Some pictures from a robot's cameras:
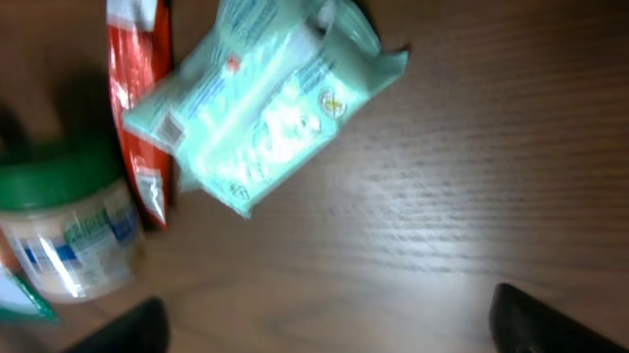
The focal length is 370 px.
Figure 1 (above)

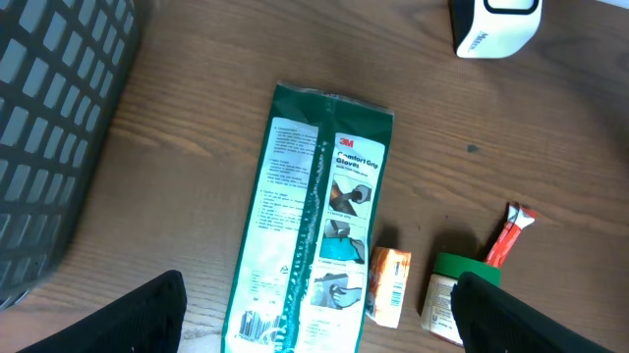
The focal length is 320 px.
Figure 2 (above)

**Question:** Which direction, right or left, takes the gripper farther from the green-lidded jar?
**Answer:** left

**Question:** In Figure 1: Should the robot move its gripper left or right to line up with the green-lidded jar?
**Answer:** left

